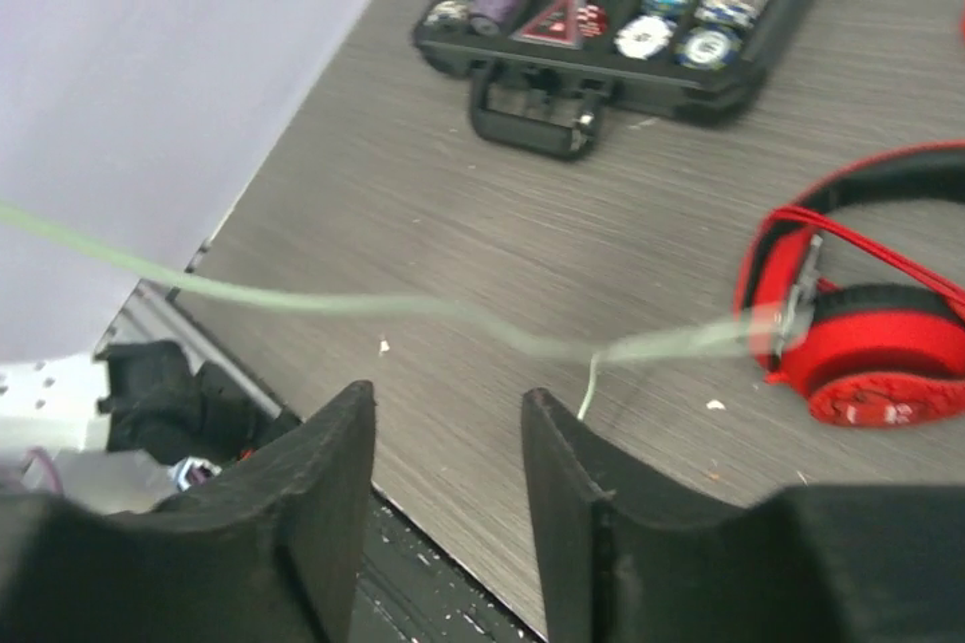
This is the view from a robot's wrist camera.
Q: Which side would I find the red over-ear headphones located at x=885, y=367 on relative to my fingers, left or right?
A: right
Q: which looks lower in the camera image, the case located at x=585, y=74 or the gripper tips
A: the gripper tips
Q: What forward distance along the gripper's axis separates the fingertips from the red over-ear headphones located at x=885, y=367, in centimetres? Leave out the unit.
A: 8.4
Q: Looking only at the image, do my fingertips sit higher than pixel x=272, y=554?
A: yes
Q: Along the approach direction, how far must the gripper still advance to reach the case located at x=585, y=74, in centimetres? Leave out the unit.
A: 37.0
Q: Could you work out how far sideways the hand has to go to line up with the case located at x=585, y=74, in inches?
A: right: 4.2
